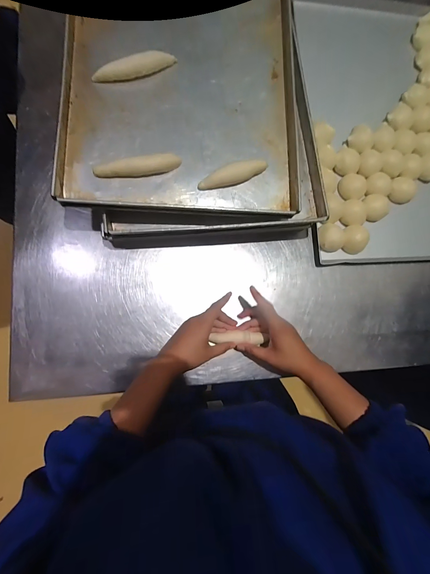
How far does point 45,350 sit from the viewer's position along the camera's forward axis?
441 millimetres

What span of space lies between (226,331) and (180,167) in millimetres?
292

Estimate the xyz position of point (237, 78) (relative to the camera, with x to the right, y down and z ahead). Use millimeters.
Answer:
(41, -369, 473)

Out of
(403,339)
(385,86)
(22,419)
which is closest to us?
(403,339)

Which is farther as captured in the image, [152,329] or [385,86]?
[385,86]

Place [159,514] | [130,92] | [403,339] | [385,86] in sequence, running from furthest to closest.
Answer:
[385,86], [403,339], [130,92], [159,514]

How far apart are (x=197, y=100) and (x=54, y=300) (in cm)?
41.7

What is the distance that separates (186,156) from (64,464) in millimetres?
464

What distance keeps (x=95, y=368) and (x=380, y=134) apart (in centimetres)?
70.6

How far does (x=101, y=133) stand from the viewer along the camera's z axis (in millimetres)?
429

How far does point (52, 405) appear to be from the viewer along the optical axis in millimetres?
1935

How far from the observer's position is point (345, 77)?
599 millimetres

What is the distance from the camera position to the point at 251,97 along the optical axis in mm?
475

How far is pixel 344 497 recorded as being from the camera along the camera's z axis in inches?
7.96

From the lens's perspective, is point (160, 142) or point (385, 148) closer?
point (160, 142)

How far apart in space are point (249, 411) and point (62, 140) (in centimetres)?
47.5

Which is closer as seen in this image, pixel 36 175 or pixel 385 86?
pixel 36 175

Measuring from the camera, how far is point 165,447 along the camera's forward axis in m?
0.324

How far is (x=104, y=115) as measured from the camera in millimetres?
433

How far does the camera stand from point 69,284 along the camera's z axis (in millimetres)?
454

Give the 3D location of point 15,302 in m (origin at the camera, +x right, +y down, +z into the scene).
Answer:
(-0.326, 0.025, 0.437)

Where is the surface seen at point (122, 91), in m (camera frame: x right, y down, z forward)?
(-0.154, -0.325, 0.442)

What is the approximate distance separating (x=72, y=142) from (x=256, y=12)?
0.404m
